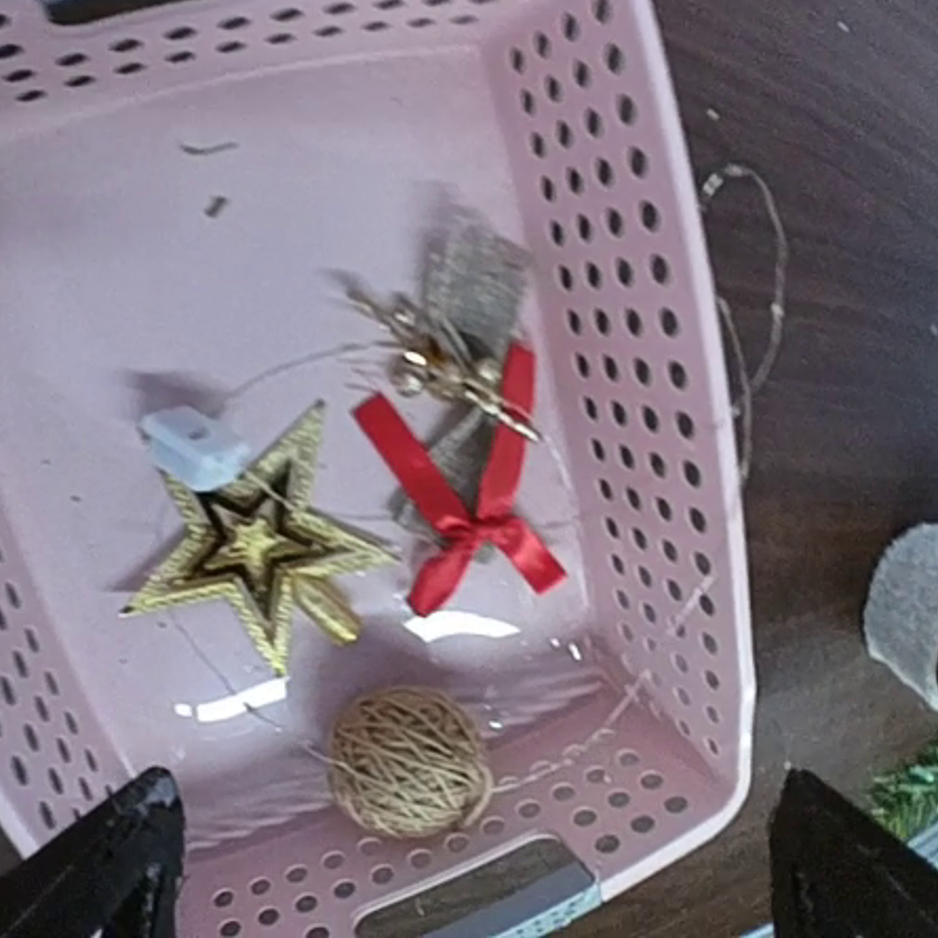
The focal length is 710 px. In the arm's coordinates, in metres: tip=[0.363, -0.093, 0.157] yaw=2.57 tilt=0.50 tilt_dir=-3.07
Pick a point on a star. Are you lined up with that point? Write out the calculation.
Star: at (258, 549)
Going straight down, the gripper lands at: (304, 561)
Offset right in the image ≈ -0.015 m
Offset up in the image ≈ 0.005 m
Image right, in the arm's axes = (cos(yaw), sin(yaw)) = (cos(2.57), sin(2.57)) = (-0.841, 0.541)
Image up, in the arm's axes = (-sin(yaw), cos(yaw)) = (-0.541, -0.841)
Move = offset right × image right + offset up × image up = -0.015 × (-0.841, 0.541) + 0.005 × (-0.541, -0.841) = (0.010, -0.012) m
New position = tip + move = (0.363, -0.093) + (0.010, -0.012) = (0.373, -0.105) m
Length of the move = √(0.010² + (-0.012)²) = 0.016 m
Lined up (within 0.02 m)? 0.016 < 0.02, so yes
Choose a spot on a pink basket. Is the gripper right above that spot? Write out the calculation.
Pink basket: at (5, 258)
Going straight down, the gripper lands at: (304, 561)
Offset right in the image ≈ -0.093 m
Offset up in the image ≈ 0.098 m
Image right, in the arm's axes = (cos(yaw), sin(yaw)) = (cos(2.57), sin(2.57)) = (-0.841, 0.541)
Image up, in the arm's axes = (-sin(yaw), cos(yaw)) = (-0.541, -0.841)
Move = offset right × image right + offset up × image up = -0.093 × (-0.841, 0.541) + 0.098 × (-0.541, -0.841) = (0.025, -0.133) m
New position = tip + move = (0.363, -0.093) + (0.025, -0.133) = (0.388, -0.226) m
Length of the move = √(0.025² + (-0.133)²) = 0.135 m
Lined up (within 0.02 m)? 0.135 ≥ 0.02, so no
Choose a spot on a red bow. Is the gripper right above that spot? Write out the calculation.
Red bow: at (433, 494)
Going straight down, the gripper lands at: (304, 561)
Offset right in the image ≈ 0.043 m
Offset up in the image ≈ 0.020 m
Image right, in the arm's axes = (cos(yaw), sin(yaw)) = (cos(2.57), sin(2.57)) = (-0.841, 0.541)
Image up, in the arm's axes = (-sin(yaw), cos(yaw)) = (-0.541, -0.841)
Move = offset right × image right + offset up × image up = 0.043 × (-0.841, 0.541) + 0.020 × (-0.541, -0.841) = (-0.047, 0.006) m
New position = tip + move = (0.363, -0.093) + (-0.047, 0.006) = (0.316, -0.087) m
Length of the move = √((-0.047)² + 0.006²) = 0.047 m
Lined up (within 0.02 m)? 0.047 ≥ 0.02, so no
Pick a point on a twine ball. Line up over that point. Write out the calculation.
Twine ball: at (407, 774)
Going straight down, the gripper lands at: (304, 561)
Offset right in the image ≈ 0.021 m
Offset up in the image ≈ -0.062 m
Image right, in the arm's axes = (cos(yaw), sin(yaw)) = (cos(2.57), sin(2.57)) = (-0.841, 0.541)
Image up, in the arm's axes = (-sin(yaw), cos(yaw)) = (-0.541, -0.841)
Move = offset right × image right + offset up × image up = 0.021 × (-0.841, 0.541) + (-0.062) × (-0.541, -0.841) = (0.016, 0.064) m
New position = tip + move = (0.363, -0.093) + (0.016, 0.064) = (0.379, -0.029) m
Length of the move = √(0.016² + 0.064²) = 0.066 m
Lined up already (within 0.02 m)? 0.066 ≥ 0.02, so no
